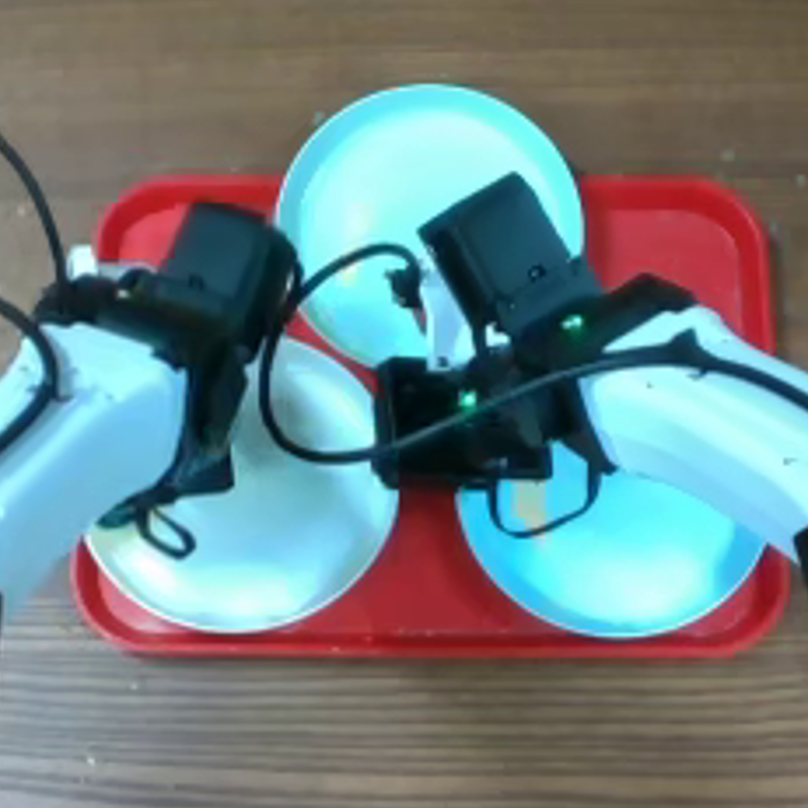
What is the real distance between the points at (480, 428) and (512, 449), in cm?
1.9
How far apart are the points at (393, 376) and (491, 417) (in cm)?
6.2
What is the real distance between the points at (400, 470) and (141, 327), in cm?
21.7
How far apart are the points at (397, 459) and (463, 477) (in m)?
0.04
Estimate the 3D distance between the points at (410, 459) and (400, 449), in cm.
0.8
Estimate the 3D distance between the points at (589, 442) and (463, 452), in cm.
14.2
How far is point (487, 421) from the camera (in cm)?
79.9
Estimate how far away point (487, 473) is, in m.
0.85
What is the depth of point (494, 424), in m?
0.80
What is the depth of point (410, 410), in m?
0.83
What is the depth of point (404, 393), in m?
0.83
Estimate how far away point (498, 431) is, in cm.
79.8
